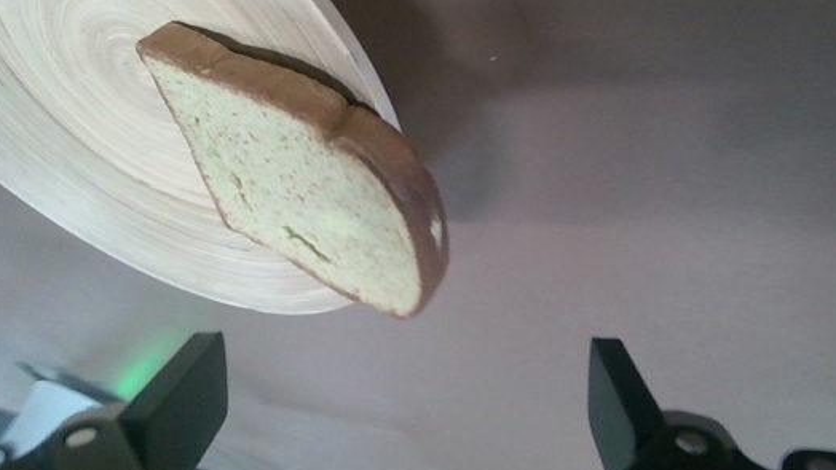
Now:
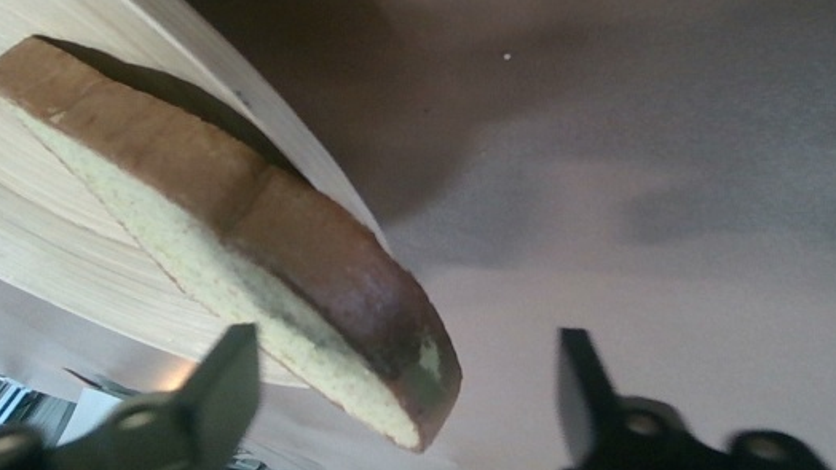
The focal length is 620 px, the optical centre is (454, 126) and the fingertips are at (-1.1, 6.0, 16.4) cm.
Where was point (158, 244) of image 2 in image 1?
[239, 173]
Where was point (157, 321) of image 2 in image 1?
[183, 263]
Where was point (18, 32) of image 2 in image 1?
[161, 18]
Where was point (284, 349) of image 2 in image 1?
[323, 248]
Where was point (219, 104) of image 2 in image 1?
[313, 67]
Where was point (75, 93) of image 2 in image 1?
[213, 58]
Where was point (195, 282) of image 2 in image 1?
[259, 204]
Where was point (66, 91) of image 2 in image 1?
[207, 56]
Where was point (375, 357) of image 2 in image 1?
[409, 215]
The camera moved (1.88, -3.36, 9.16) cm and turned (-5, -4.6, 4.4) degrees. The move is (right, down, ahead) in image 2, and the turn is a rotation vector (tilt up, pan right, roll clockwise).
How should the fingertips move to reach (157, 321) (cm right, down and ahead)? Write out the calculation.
Same point in image 1: (183, 263)
Lens distortion: small
With the camera's turn undone = (183, 263) rotated by (5, 4.6, -4.4) degrees = (253, 221)
Disparity in y = 221 - 321 = -100 px
Pixels from centre = 221 - 126 = 95 px
Depth = (focal length × move down - pixels from centre × move ahead) / disparity = (620 × (-3.36) - 95 × 9.16) / (-100) = (-2083.2 - 870.2) / (-100) = -2953.4 / (-100) = 29.5 cm
Right of the camera ≈ -14.3 cm
Down from the camera ≈ 9.4 cm
Offset = (right, down, depth) - fingertips = (-14.3, 9.4, 29.5) - (-1.1, 6.0, 16.4) = (-13.2, 3.4, 13.1) cm
Between the fingers? no
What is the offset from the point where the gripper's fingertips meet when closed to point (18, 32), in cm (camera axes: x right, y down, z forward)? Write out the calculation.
Same point in image 1: (161, 18)
Lens distortion: small
With the camera's turn undone = (161, 18) rotated by (5, 4.6, -4.4) degrees = (206, -13)
Disparity in x = 206 - 18 = 188 px
Pixels from centre = 206 - 454 = -248 px
Depth = (focal length × move right - pixels from centre × move ahead) / disparity = (620 × 1.88 - (-248) × 9.16) / 188 = (1165.6 - (-2271.68)) / 188 = 3437.28 / 188 = 18.3 cm
Right of the camera = (x - centre x) × depth / focal length = (18 - 454) × 18.3 / 620 = -12.9 cm
Down from the camera = (y - centre y) × depth / focal length = (32 - 126) × 18.3 / 620 = -2.8 cm
Offset = (right, down, depth) - fingertips = (-12.9, -2.8, 18.3) - (-1.1, 6.0, 16.4) = (-11.8, -8.8, 1.9) cm
Between the fingers? no
